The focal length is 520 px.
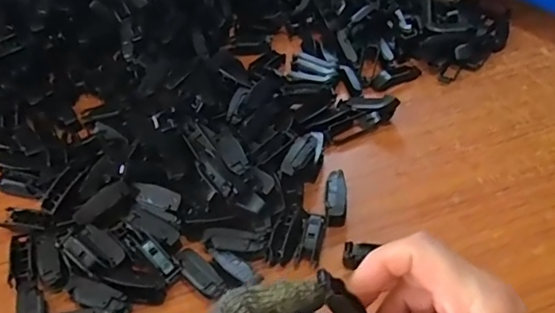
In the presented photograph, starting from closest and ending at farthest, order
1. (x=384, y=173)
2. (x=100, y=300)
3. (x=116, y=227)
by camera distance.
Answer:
(x=100, y=300) < (x=116, y=227) < (x=384, y=173)

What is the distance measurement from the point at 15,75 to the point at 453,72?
0.45m

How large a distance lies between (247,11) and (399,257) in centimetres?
44.0

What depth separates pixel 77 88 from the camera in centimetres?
55.5

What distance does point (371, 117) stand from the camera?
496 mm

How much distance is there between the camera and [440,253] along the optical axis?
0.867 feet

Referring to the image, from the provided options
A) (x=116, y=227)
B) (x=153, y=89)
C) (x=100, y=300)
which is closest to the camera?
(x=100, y=300)

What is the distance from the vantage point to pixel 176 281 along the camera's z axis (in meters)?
0.40

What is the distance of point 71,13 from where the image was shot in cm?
57.8

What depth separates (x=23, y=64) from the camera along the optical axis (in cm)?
54.4

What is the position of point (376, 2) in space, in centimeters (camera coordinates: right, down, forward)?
(10.9, -17.1, 57.9)

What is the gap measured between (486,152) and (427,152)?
0.178 feet

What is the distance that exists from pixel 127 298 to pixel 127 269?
28 mm

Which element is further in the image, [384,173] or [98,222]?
[384,173]

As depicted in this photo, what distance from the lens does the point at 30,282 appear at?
1.273 feet

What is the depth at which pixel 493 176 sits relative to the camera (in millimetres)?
456

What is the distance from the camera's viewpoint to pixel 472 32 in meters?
0.57

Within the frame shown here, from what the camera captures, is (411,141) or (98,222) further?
(411,141)

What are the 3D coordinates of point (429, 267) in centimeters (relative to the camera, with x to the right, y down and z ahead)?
(7.6, 5.6, 26.2)

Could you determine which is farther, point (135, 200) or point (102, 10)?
point (102, 10)

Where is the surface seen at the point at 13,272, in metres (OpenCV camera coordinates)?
(-0.201, 0.088, 0.397)

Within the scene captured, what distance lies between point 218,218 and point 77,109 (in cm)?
21.8

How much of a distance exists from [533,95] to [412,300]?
1.057 feet
